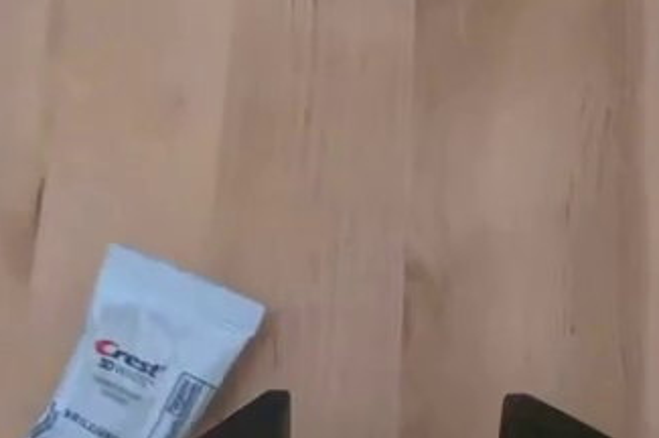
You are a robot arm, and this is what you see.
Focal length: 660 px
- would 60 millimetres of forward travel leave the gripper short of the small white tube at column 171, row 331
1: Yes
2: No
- 2
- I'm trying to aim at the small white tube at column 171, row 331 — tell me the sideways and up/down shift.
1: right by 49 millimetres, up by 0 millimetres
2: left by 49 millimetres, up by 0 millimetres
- 2
